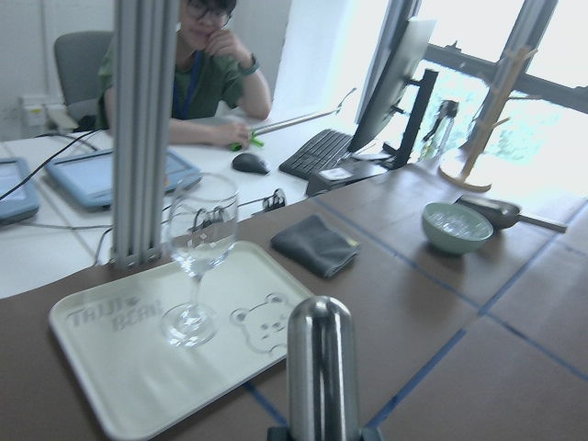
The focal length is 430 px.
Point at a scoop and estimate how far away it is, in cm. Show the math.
Pixel: (503, 215)
Endpoints: (468, 207), (564, 231)
Apparent span = √((564 − 468)² + (231 − 207)²) = 99 px
Real span ≈ 18.1 cm
Distance = focal length × real span ÷ apparent span = 430 × 18.1 ÷ 99 = 78.6 cm
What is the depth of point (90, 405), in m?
0.400
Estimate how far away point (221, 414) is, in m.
0.413
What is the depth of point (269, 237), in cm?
65.9
